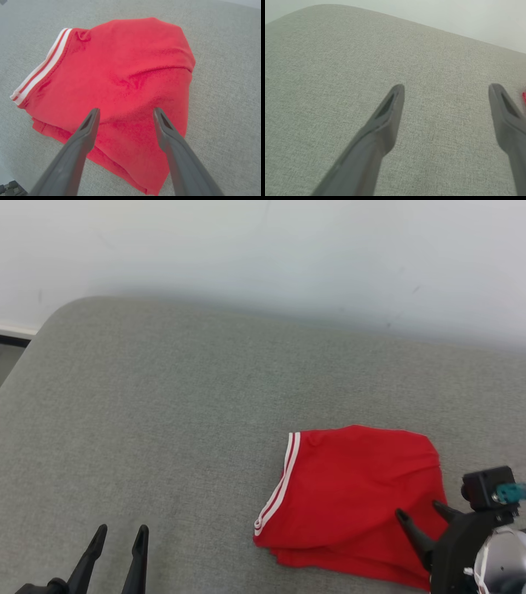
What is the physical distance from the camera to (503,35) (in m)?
0.588

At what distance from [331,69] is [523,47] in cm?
58.7

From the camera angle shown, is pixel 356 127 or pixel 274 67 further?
pixel 274 67

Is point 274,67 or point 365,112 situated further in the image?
point 274,67

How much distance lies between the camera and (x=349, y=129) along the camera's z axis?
232 mm

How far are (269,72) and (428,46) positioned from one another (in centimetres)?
23.6

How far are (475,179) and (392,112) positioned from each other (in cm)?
15.2

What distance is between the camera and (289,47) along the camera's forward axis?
33.3 centimetres

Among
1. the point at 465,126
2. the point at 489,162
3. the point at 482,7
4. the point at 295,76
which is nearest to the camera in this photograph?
the point at 489,162

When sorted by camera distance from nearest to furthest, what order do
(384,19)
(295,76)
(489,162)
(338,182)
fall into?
(338,182) < (489,162) < (295,76) < (384,19)

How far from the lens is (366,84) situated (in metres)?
0.279

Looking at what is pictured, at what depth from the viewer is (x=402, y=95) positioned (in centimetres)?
10.7

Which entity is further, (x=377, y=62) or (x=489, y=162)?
(x=377, y=62)

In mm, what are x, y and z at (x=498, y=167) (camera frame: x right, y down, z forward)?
(107, 75, 205)

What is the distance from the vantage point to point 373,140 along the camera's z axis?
0.079 meters

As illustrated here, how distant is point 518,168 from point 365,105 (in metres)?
0.203

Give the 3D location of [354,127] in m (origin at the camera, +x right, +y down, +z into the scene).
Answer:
(-0.041, 0.030, 0.234)

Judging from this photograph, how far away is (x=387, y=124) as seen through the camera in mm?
86

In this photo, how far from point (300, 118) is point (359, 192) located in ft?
0.641

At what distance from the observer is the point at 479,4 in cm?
55.5

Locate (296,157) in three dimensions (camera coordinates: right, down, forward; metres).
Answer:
(-0.087, 0.054, 0.212)

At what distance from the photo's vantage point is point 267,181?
19.9 cm

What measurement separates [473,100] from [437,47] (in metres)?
0.148
